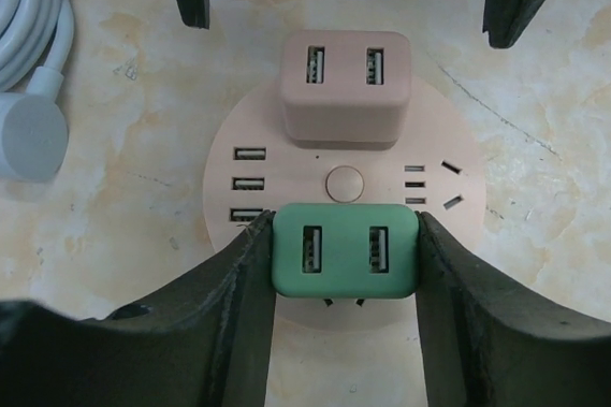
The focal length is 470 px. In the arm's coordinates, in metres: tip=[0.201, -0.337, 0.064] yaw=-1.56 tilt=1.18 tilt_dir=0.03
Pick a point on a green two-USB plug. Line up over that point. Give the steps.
Green two-USB plug: at (346, 250)
Going straight down, the gripper lands at: (346, 224)
Gap right in the picture: about 0.001 m
Gap up in the picture: about -0.011 m
Picture right, in the arm's axes = (cos(yaw), sin(yaw)) = (cos(-1.56), sin(-1.56)) = (0.011, -1.000)
Picture up, in the arm's axes = (-sin(yaw), cos(yaw)) = (1.000, 0.011)
Move = gap right * picture right + gap up * picture up = 0.001 * (0.011, -1.000) + (-0.011) * (1.000, 0.011) = (-0.011, -0.001) m
Target = tip + move = (0.201, -0.337) + (-0.011, -0.001) = (0.190, -0.338) m
Distance to move = sqrt((-0.011)^2 + (-0.001)^2) = 0.011 m
Lined up already (within 0.02 m)? 0.011 < 0.02, so yes
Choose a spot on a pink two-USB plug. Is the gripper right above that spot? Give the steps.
Pink two-USB plug: at (346, 87)
Going straight down, the gripper lands at: (346, 224)
Gap right in the picture: about 0.001 m
Gap up in the picture: about 0.036 m
Picture right, in the arm's axes = (cos(yaw), sin(yaw)) = (cos(-1.56), sin(-1.56)) = (0.011, -1.000)
Picture up, in the arm's axes = (-sin(yaw), cos(yaw)) = (1.000, 0.011)
Move = gap right * picture right + gap up * picture up = 0.001 * (0.011, -1.000) + 0.036 * (1.000, 0.011) = (0.036, -0.001) m
Target = tip + move = (0.201, -0.337) + (0.036, -0.001) = (0.237, -0.338) m
Distance to move = sqrt(0.036^2 + (-0.001)^2) = 0.036 m
Lined up (within 0.02 m)? 0.036 >= 0.02, so no
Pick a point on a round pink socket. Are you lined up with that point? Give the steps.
Round pink socket: at (442, 202)
Going straight down, the gripper lands at: (346, 224)
Gap right in the picture: about 0.035 m
Gap up in the picture: about 0.014 m
Picture right, in the arm's axes = (cos(yaw), sin(yaw)) = (cos(-1.56), sin(-1.56)) = (0.011, -1.000)
Picture up, in the arm's axes = (-sin(yaw), cos(yaw)) = (1.000, 0.011)
Move = gap right * picture right + gap up * picture up = 0.035 * (0.011, -1.000) + 0.014 * (1.000, 0.011) = (0.014, -0.035) m
Target = tip + move = (0.201, -0.337) + (0.014, -0.035) = (0.215, -0.372) m
Distance to move = sqrt(0.014^2 + (-0.035)^2) = 0.038 m
Lined up (within 0.02 m)? 0.038 >= 0.02, so no
